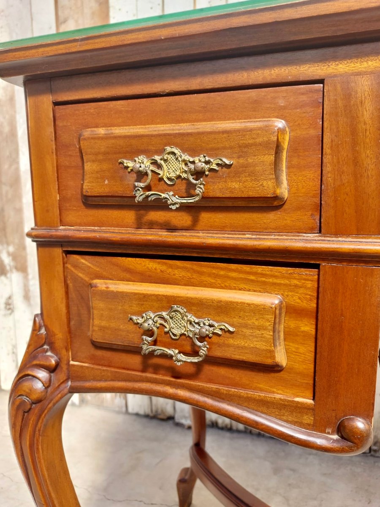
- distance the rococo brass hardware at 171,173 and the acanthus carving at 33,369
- 31.4 centimetres
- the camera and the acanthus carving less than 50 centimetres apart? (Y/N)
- N
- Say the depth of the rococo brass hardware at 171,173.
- 65.5 centimetres
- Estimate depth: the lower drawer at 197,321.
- 66.5 centimetres
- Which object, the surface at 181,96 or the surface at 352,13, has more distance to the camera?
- the surface at 181,96
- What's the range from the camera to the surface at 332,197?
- 61.0 centimetres
